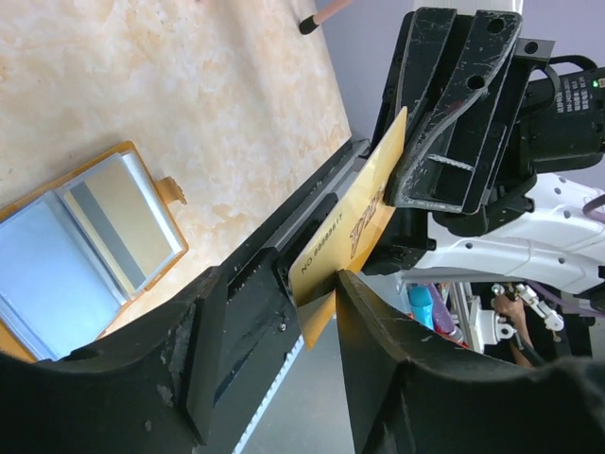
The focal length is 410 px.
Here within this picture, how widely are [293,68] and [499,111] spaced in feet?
1.256

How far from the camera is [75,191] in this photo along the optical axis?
25.8 cm

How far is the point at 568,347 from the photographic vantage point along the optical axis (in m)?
1.293

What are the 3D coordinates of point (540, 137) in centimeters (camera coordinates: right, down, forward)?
(15.7, -5.9, 27.9)

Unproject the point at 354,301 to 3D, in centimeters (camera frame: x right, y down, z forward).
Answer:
(1.4, 2.0, 11.1)

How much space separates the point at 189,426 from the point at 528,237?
387 mm

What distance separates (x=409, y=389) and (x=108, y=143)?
0.976ft

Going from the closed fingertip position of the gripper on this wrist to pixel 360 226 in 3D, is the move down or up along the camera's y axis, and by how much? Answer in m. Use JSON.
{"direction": "up", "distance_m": 0.019}

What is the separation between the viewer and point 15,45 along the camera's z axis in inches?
9.63

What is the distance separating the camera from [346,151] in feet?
2.270

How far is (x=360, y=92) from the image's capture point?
2.397 ft

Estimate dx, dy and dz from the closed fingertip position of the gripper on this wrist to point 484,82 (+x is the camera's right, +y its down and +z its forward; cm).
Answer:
(9.6, -8.8, 5.0)

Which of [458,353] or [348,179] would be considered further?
[348,179]

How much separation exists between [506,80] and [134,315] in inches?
11.48

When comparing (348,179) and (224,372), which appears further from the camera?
(348,179)

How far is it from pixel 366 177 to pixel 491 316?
1.391 m

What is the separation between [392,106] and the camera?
0.756 ft

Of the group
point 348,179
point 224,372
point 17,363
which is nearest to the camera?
point 17,363

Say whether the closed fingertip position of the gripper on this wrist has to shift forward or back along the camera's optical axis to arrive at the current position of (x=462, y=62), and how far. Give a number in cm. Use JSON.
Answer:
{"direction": "forward", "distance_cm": 5.6}

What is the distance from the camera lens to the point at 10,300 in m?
0.221

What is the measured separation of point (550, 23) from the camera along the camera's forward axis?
0.584m

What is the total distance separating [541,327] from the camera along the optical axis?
4.476 ft

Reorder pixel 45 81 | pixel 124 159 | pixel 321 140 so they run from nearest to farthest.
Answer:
pixel 45 81
pixel 124 159
pixel 321 140

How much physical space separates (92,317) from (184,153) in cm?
16.5

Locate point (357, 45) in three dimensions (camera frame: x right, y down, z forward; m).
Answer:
(0.092, -0.305, 0.692)

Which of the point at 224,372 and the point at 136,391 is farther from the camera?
the point at 224,372

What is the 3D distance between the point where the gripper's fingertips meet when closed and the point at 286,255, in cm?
34.1
